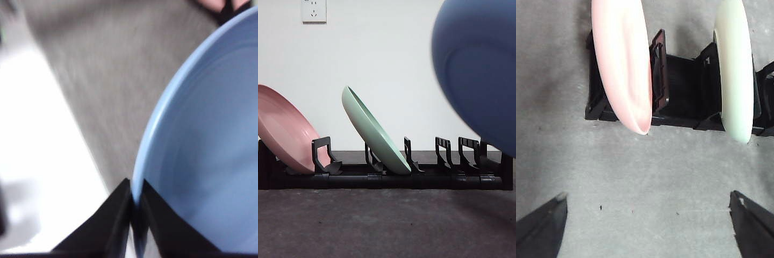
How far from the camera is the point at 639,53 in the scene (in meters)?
0.373

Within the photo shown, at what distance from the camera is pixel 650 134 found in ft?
1.388

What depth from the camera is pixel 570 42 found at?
0.412 meters

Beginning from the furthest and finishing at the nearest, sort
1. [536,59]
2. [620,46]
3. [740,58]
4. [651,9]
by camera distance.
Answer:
[651,9] → [536,59] → [740,58] → [620,46]

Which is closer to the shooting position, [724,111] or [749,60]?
[749,60]

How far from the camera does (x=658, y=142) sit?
425 millimetres

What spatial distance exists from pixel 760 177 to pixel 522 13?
1.439 ft

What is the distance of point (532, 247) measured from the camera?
93mm

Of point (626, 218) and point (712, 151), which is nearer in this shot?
point (626, 218)

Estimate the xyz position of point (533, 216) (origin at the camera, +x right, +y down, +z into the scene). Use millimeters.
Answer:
(-38, 30, 101)

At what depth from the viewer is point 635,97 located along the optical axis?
34.9cm

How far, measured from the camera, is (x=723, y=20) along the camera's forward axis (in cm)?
34.7

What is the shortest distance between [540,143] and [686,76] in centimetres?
24.9

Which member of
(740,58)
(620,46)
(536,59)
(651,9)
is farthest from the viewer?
(651,9)

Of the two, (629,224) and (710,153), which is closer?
(629,224)

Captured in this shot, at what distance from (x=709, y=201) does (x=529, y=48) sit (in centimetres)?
32.9

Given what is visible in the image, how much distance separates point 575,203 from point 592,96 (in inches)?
5.39

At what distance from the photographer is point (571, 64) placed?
0.403 metres

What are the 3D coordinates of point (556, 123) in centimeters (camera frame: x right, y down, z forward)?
(-11.2, -0.6, 37.1)

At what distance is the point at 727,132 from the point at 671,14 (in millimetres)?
243

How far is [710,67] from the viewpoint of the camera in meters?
0.433

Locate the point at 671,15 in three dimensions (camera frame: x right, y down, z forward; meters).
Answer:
(0.045, -0.197, 0.508)

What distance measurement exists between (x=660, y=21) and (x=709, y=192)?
0.292 m
